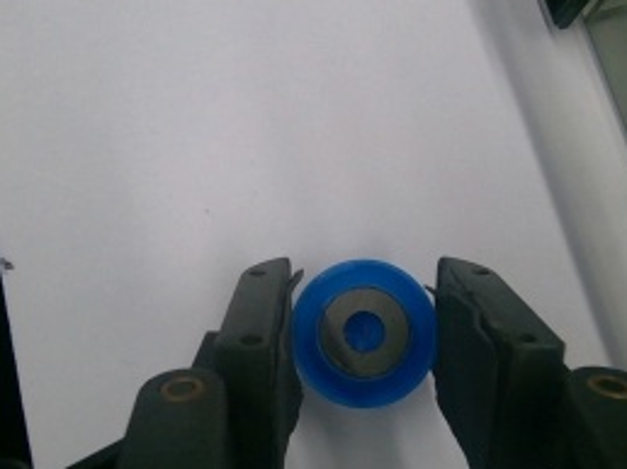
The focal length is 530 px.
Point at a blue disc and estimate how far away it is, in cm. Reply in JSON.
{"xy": [363, 309], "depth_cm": 9.0}
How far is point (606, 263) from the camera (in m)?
0.120
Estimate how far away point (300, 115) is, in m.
0.126
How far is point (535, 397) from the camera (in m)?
0.068
